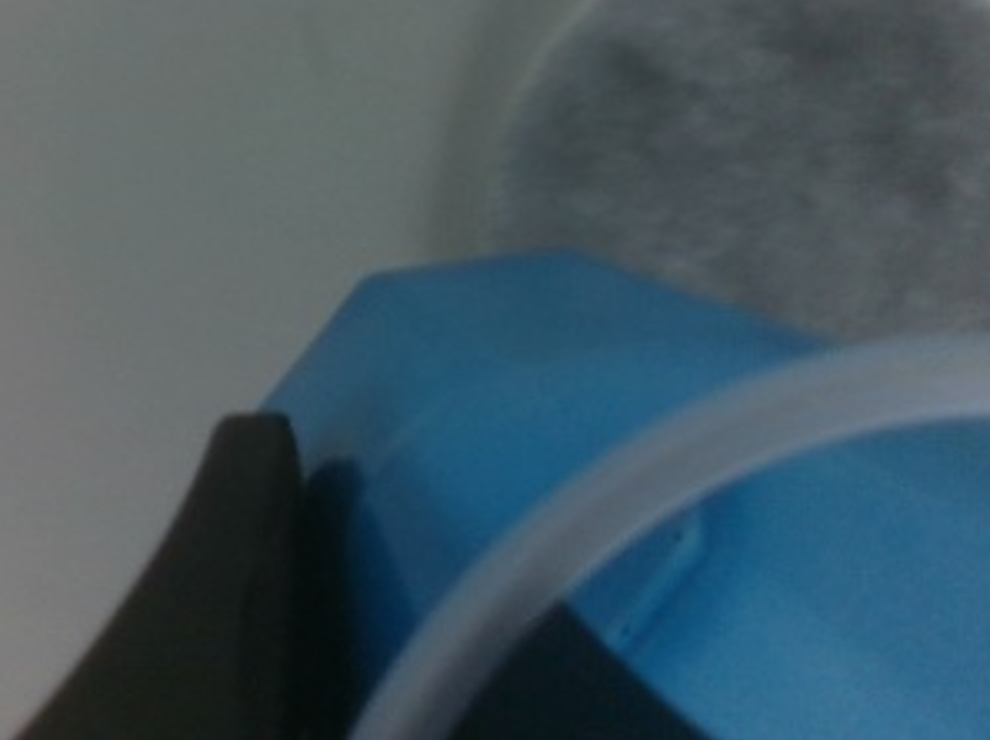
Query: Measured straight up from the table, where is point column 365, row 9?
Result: It's 0.0 centimeters up.
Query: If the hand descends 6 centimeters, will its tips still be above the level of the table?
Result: Yes
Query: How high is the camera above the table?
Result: It's 21.9 centimeters up.
